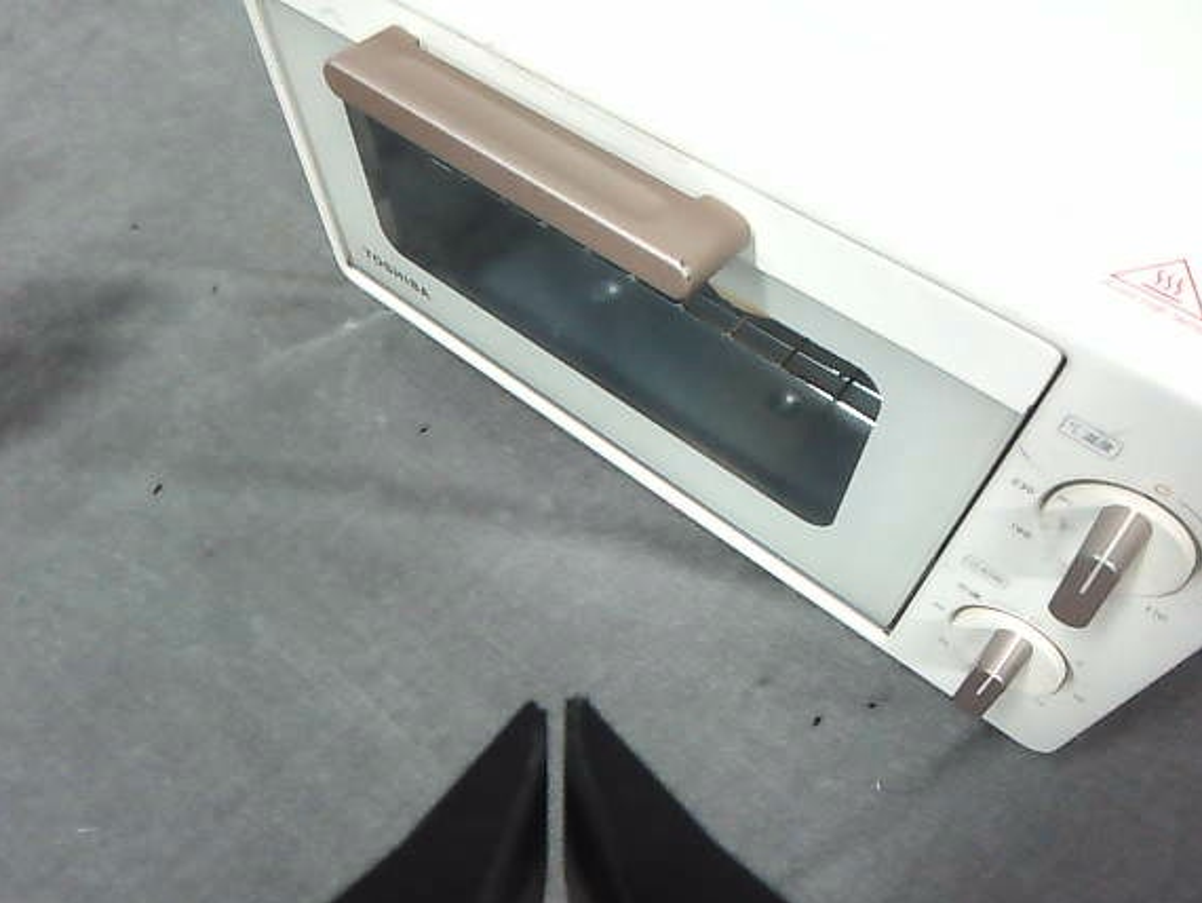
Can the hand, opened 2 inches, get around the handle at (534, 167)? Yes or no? yes
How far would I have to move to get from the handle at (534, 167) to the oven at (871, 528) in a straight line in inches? 6.1 inches
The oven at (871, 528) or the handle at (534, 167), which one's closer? the handle
